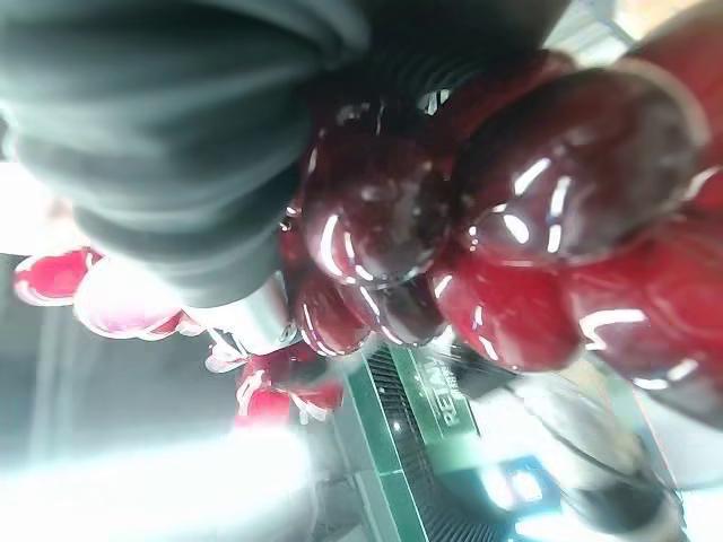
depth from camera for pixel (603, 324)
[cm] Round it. 6 cm
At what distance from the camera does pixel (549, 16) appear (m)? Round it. 0.06 m
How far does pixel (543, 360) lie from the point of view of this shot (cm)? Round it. 7 cm
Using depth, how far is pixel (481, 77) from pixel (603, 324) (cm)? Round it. 5 cm
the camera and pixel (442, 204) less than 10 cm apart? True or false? True
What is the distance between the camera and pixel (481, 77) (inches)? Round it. 3 in
